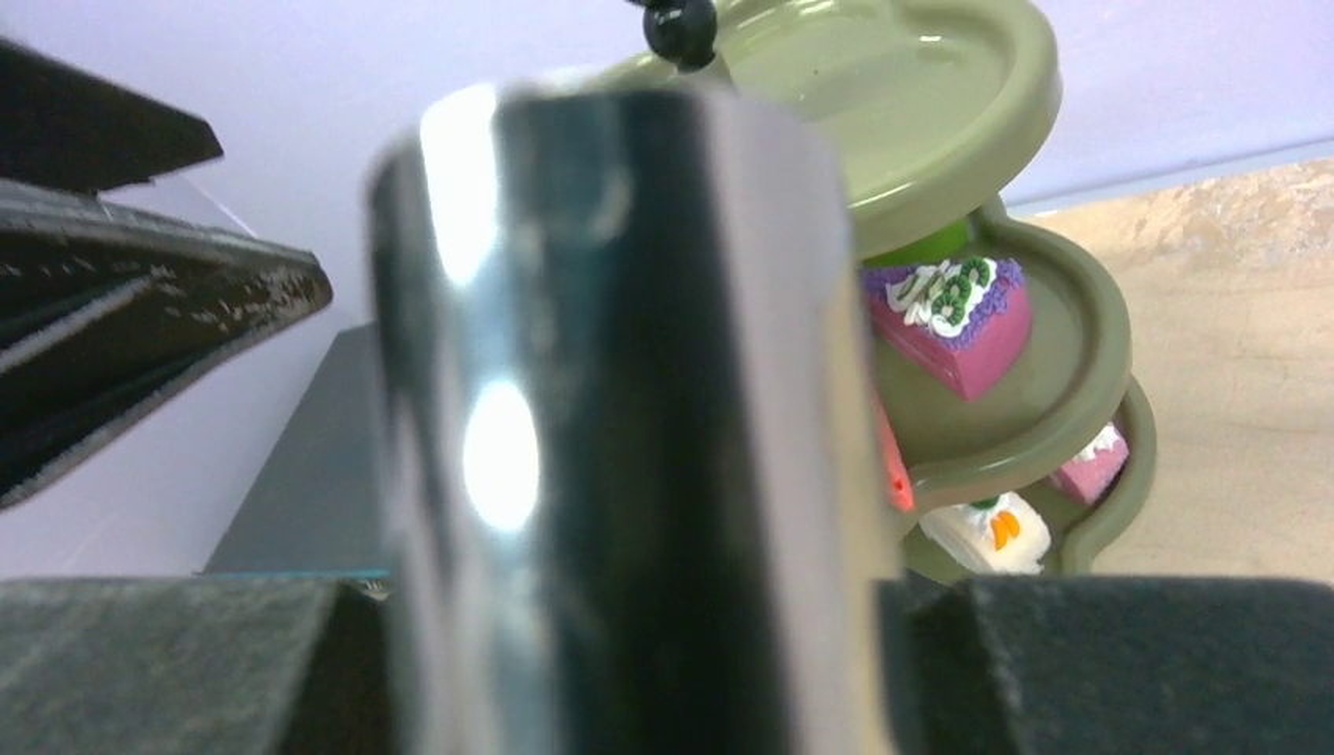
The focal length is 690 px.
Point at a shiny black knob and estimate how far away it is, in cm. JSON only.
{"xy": [678, 40], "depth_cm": 20.8}
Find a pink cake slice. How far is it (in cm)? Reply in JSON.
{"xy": [1086, 475], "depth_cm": 32.7}
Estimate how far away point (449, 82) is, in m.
0.537
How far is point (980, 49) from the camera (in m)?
0.205
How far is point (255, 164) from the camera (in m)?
0.644
